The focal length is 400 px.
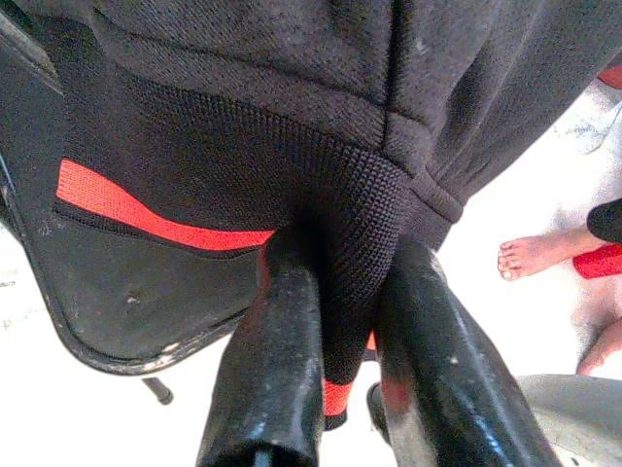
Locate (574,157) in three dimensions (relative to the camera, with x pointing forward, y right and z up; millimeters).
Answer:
(983, 651, 187)

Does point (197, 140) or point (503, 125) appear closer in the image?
point (197, 140)

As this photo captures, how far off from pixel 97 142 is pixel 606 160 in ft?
3.975

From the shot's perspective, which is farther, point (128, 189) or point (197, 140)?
point (128, 189)

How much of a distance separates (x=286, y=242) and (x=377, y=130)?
29 mm

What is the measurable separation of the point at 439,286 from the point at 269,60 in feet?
0.157

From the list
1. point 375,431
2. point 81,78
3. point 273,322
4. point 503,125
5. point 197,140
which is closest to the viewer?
point 273,322

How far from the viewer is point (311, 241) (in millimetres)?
81

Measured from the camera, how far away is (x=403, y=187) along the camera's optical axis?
0.069 m

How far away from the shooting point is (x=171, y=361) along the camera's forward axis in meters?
0.323

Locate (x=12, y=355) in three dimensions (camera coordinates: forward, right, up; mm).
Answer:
(596, -464, -189)

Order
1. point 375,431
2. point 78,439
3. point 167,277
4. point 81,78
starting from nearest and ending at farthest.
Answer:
point 81,78 → point 167,277 → point 78,439 → point 375,431

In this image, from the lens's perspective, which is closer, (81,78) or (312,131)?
(312,131)

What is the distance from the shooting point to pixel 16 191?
0.338 m

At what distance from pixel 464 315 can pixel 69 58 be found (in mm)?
125

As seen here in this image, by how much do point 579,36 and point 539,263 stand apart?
81.3 centimetres

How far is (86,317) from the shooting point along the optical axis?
0.309 m

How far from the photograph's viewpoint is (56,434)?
57.7 centimetres

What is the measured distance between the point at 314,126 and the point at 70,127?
0.334 feet

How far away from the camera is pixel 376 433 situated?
68.7 centimetres

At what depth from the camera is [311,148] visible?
6.9 cm

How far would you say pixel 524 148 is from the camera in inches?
6.22

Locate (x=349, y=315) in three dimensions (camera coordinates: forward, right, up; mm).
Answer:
(77, 7, -16)
